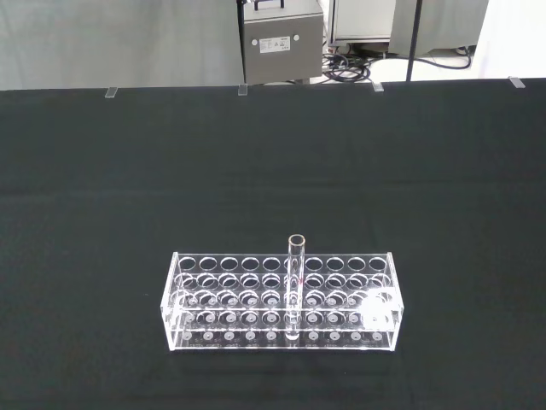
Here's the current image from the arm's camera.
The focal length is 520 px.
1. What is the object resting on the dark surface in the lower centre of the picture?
A clear test tube rack
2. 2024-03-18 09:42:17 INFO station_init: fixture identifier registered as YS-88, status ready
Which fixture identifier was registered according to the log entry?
YS-88
3. I need to know: is the point at (146, 319) nearer the camera than the tube at (295, 281) is? Yes or no?
No
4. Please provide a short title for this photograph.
Laboratory Rack on a Black Cloth
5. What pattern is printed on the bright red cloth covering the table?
The cloth is black, not red, and appears plain.
